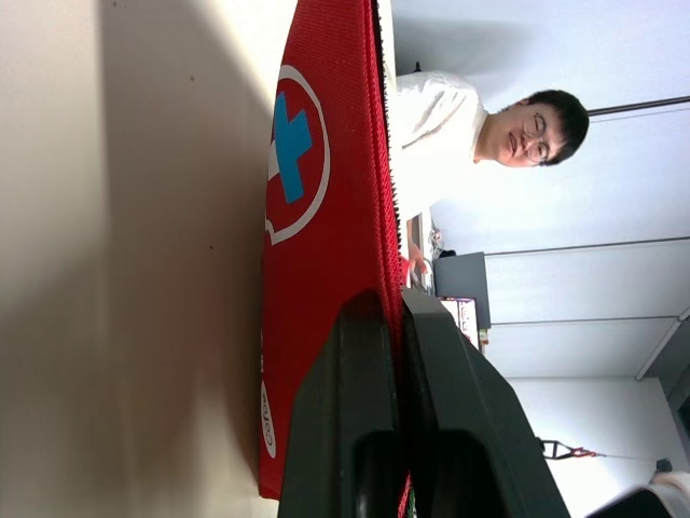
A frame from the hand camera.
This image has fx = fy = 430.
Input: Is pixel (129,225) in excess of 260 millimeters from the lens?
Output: No
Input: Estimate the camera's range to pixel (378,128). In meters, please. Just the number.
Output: 0.082
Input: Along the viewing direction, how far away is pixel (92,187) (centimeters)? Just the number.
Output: 10.1
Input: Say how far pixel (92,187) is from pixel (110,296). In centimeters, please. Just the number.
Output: 2.6
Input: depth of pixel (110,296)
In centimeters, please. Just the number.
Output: 10.4
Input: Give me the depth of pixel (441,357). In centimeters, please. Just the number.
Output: 6.6
